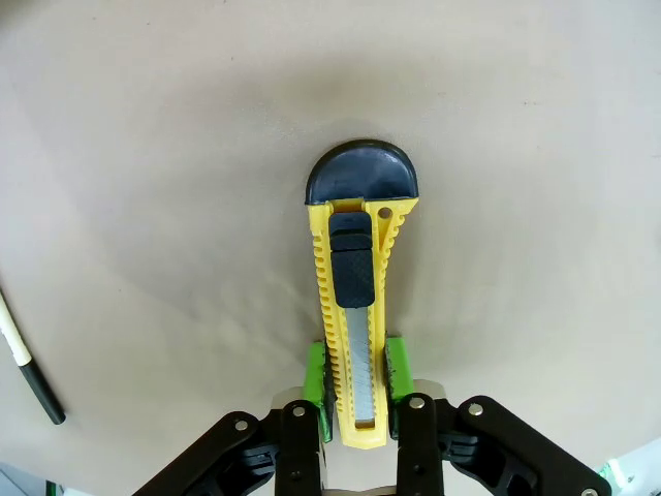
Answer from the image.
Q: i need the depth for the surface at (253, 40)
Give it in mm.
A: 112
Q: Is the surface at (533, 106) nearer to the point the photo was taken from than the surface at (140, 258)? (yes/no)
A: yes
Q: Checking: how far is the surface at (226, 344) from my camera right now (mm)?
A: 163
Q: At what distance from the camera does the surface at (334, 68) appear (mm)?
A: 116
Q: Work out how far the surface at (338, 106) is from the camera's viewpoint. Give it in mm.
A: 122
Q: The surface at (559, 215) — depth (mm)?
A: 135
